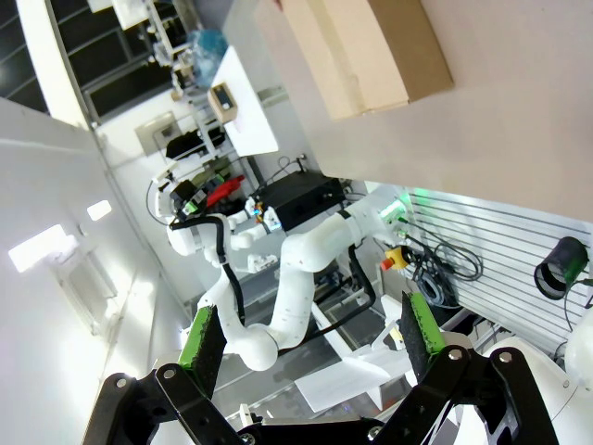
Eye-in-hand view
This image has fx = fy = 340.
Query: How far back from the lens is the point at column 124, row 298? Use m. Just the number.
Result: 3.35
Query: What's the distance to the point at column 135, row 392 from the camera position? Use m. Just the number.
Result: 0.09
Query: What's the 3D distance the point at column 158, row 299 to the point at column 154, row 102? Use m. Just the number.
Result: 3.07
